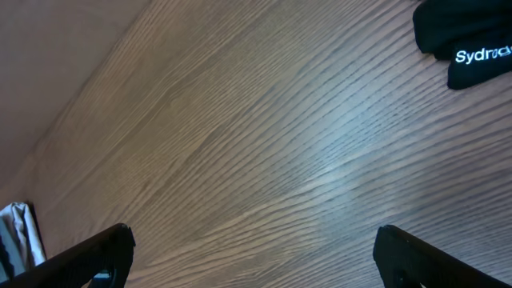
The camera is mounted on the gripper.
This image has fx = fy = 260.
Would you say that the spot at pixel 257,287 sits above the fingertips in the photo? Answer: No.
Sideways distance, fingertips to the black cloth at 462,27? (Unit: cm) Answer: Right 16.6 centimetres.
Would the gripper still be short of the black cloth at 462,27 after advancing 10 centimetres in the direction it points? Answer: Yes.
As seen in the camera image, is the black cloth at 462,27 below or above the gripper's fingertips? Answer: Above.
